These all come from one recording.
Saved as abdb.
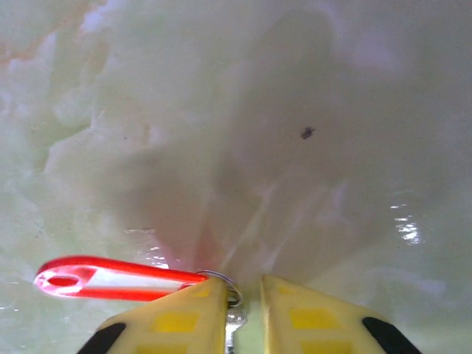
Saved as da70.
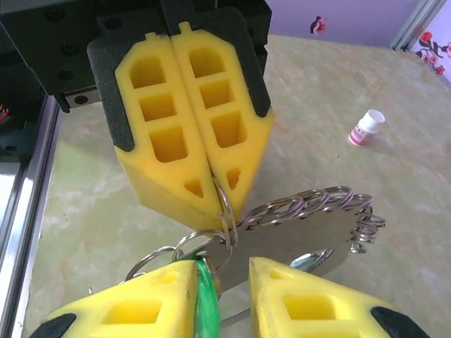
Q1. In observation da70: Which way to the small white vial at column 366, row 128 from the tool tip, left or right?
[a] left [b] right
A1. [b] right

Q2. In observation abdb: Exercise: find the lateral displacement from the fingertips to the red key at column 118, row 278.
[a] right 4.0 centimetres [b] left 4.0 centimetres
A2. [b] left 4.0 centimetres

